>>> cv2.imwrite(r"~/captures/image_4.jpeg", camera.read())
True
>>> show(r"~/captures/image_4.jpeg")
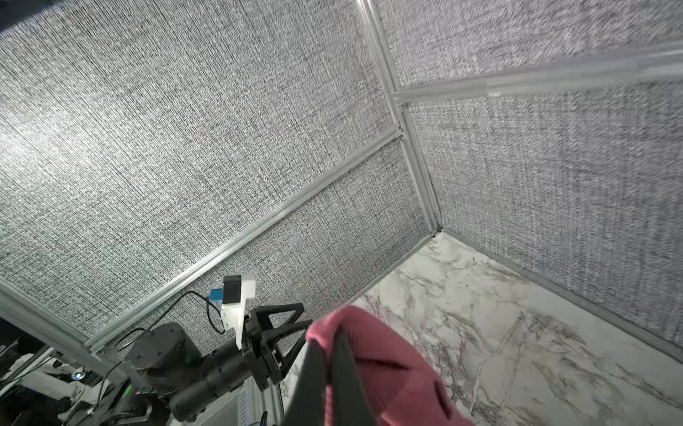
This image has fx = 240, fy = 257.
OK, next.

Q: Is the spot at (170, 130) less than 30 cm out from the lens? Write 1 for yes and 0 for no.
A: 0
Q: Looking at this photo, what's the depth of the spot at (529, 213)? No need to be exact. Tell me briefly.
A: Somewhere near 56 cm.
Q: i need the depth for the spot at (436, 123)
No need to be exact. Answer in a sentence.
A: It's about 64 cm away.
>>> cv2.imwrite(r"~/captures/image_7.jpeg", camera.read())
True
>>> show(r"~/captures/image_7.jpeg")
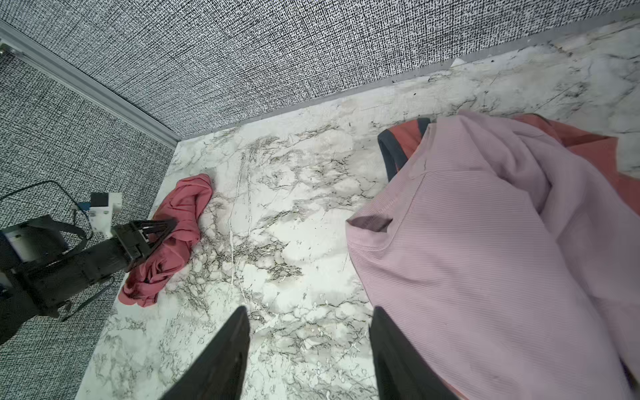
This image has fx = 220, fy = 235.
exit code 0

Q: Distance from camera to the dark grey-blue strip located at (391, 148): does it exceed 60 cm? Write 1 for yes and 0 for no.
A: 0
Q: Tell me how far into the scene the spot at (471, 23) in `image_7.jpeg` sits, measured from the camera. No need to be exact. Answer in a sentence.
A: Its depth is about 33 cm.
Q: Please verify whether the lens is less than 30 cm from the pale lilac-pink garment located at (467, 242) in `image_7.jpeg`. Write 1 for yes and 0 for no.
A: 1
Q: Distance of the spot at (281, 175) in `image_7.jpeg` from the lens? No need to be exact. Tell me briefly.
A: Close to 45 cm.
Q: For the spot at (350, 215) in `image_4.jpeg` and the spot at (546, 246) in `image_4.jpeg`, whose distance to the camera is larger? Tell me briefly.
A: Probably the spot at (350, 215) in `image_4.jpeg`.
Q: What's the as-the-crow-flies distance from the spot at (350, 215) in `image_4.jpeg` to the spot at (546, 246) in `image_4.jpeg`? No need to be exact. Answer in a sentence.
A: The distance is about 50 cm.
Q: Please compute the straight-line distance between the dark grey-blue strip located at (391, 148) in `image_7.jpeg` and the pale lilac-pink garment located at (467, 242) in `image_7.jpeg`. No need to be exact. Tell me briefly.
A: 17 cm or so.
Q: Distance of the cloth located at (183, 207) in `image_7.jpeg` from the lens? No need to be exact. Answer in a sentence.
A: The cloth located at (183, 207) in `image_7.jpeg` sits about 50 cm away.
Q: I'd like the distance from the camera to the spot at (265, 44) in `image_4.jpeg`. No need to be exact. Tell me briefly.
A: Somewhere near 56 cm.
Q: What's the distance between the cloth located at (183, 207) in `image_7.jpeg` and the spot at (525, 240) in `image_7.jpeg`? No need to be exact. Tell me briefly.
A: ~56 cm
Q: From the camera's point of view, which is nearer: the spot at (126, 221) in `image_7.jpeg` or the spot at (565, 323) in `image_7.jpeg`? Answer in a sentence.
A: The spot at (565, 323) in `image_7.jpeg` is closer.
